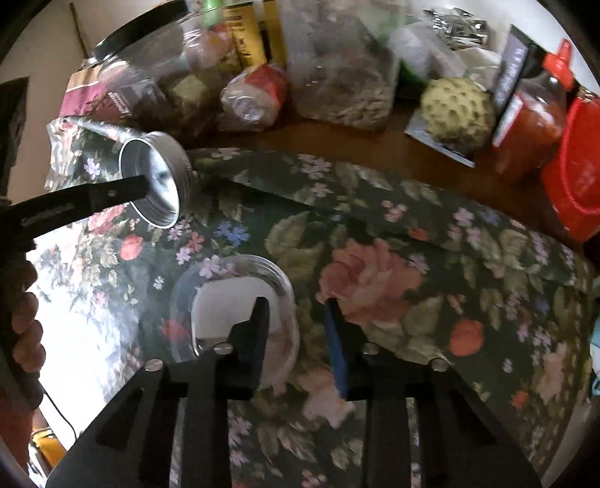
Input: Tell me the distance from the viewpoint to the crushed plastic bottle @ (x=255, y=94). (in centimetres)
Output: ~15.1cm.
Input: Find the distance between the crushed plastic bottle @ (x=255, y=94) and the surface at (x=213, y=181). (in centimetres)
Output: ~7.8cm.
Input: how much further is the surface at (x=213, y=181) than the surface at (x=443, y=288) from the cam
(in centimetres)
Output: ~4.7cm.
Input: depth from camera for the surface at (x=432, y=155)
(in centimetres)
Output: ~15.1cm.
